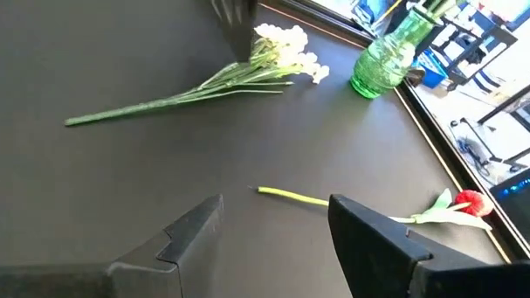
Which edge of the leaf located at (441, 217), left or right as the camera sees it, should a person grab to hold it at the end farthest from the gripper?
Right
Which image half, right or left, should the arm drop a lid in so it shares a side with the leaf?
Right
